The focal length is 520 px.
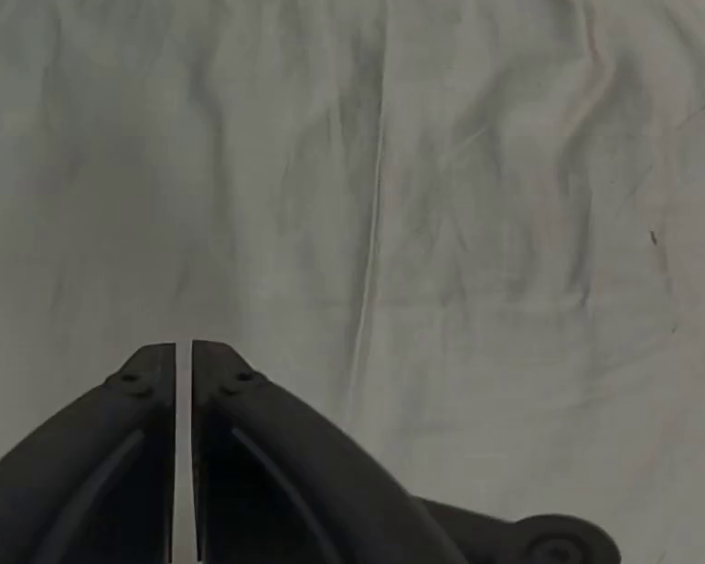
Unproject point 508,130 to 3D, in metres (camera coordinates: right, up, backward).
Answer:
(0.073, 0.063, -0.226)

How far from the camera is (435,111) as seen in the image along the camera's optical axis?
8.81 inches

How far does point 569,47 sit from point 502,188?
0.097 meters

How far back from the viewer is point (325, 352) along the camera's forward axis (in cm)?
19.1

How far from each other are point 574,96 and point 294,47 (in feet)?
0.461

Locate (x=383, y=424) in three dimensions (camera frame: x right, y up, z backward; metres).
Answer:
(0.013, -0.051, -0.187)

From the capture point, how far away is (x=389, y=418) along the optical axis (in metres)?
0.188

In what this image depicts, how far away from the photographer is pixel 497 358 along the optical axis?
0.198m

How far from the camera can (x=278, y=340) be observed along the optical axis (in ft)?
0.621

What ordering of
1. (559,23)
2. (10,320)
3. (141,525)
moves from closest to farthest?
(141,525), (10,320), (559,23)

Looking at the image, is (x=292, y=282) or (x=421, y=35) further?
(x=421, y=35)

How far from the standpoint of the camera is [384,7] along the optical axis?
0.781 feet

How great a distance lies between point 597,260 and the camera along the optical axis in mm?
214

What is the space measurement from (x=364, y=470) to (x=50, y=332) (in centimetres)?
15.5

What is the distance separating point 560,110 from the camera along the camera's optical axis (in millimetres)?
232

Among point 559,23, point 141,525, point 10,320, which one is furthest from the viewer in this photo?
point 559,23

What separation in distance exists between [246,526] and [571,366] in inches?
6.18

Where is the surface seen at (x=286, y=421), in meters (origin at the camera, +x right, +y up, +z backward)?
(-0.009, -0.022, -0.082)

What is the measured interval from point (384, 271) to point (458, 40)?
12.3cm

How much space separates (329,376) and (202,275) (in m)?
0.061

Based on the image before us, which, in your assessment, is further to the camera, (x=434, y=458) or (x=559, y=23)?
(x=559, y=23)

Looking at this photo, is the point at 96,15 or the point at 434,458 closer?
the point at 434,458

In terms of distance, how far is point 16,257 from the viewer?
0.183 meters
